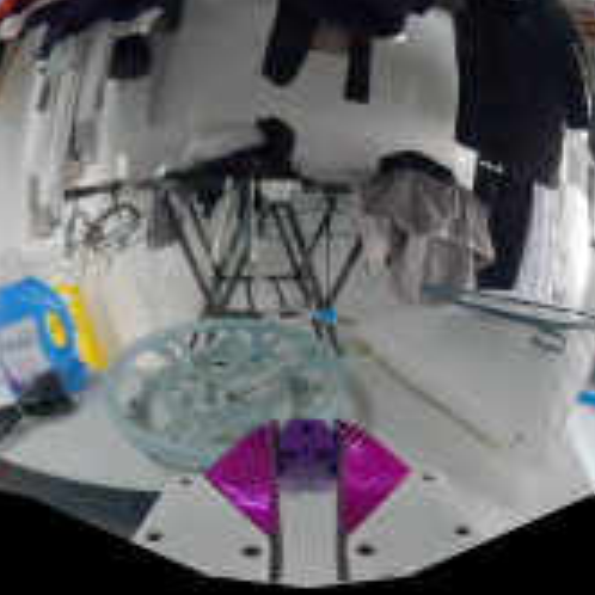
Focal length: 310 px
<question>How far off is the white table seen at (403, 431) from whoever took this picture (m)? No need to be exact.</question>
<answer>Estimated at 0.37 meters.</answer>
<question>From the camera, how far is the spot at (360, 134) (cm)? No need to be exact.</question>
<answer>147 centimeters, roughly.</answer>
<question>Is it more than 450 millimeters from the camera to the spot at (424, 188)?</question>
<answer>yes</answer>
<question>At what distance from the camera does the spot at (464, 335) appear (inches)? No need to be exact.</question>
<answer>15 inches or so.</answer>
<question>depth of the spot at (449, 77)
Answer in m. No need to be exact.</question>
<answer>The depth is 1.41 meters.</answer>
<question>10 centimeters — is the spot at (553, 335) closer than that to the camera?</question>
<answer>no</answer>
